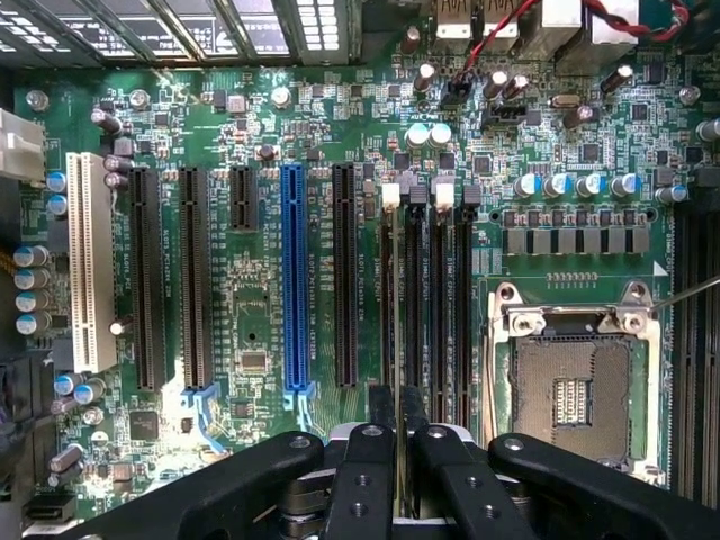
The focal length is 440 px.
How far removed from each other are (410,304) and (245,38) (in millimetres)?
118

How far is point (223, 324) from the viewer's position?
18.4 cm

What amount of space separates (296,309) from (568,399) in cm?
12.0

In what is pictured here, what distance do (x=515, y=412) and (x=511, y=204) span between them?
8.7 cm

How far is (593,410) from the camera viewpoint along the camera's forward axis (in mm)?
186

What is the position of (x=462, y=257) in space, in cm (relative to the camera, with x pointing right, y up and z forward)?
(4.2, 0.7, 18.0)

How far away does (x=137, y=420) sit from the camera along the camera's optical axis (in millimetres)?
184

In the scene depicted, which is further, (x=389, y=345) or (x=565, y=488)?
(x=389, y=345)

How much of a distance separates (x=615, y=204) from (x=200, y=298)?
0.570 feet

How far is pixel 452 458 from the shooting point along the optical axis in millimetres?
98

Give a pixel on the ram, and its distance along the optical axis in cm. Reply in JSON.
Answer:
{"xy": [390, 293], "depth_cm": 18.1}

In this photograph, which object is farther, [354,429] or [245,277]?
[245,277]

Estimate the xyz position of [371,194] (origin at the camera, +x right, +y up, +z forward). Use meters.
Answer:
(0.005, 0.033, 0.181)

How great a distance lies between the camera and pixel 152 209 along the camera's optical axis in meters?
0.174

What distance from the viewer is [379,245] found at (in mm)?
182

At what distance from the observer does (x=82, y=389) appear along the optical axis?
0.175m

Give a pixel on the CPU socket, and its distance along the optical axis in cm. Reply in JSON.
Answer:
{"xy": [574, 389], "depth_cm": 18.6}

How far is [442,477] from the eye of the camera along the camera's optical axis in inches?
3.49
